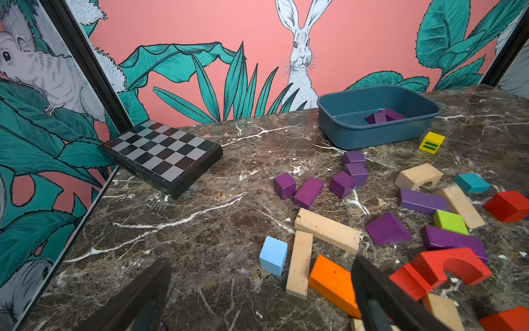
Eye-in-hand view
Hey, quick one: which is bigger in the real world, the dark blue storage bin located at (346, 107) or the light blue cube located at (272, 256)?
the dark blue storage bin
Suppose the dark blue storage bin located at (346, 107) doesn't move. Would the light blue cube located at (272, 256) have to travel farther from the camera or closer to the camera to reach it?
farther
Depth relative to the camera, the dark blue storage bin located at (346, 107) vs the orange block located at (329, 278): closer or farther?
farther
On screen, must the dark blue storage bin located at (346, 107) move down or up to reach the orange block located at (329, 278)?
down
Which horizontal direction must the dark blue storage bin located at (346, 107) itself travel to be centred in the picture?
left
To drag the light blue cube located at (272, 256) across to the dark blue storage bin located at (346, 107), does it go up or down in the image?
up
